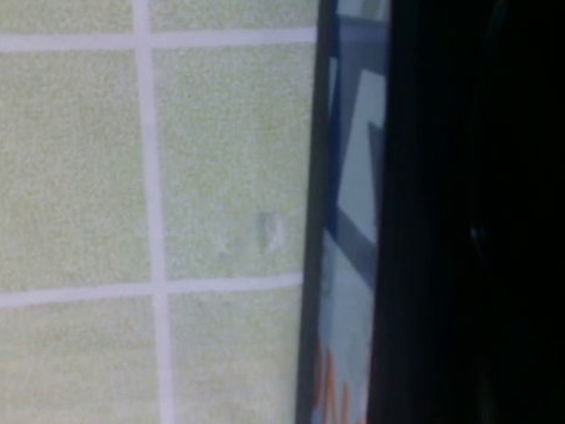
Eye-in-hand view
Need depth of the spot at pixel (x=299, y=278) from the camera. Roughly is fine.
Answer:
16 cm.
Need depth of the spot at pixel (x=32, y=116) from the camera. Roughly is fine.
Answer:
15 cm.
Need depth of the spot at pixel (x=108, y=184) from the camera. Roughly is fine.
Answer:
15 cm.
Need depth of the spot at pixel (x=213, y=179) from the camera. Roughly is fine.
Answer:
15 cm.
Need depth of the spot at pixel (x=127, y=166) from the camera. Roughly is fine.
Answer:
15 cm.
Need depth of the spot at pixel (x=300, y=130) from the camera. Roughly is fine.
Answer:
15 cm.
